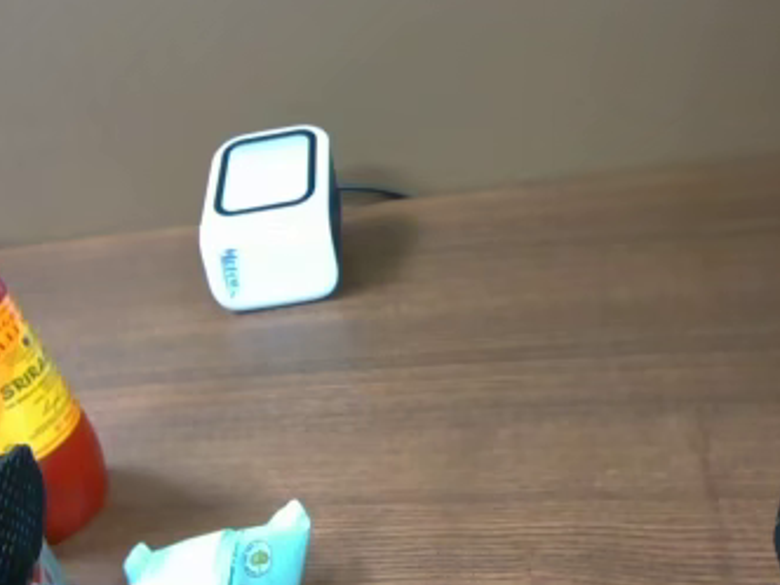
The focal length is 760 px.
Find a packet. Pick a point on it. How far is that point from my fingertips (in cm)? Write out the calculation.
Where the fingertips would meet: pixel (409, 494), depth ≈ 9.5 cm
Packet: pixel (212, 583), depth ≈ 27.0 cm
Ahead = object depth - fingertip depth = 27.0 - 9.5 = 17.5 cm
Right of the fingertips ≈ -7.0 cm
Down from the fingertips ≈ 9.7 cm
Straight-line distance = √(ahead² + right² + down²) = √(17.5² + (-7.0)² + 9.7²) = 21.2 cm
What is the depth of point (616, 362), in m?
0.403
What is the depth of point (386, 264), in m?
0.544
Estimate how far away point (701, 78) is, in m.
0.569
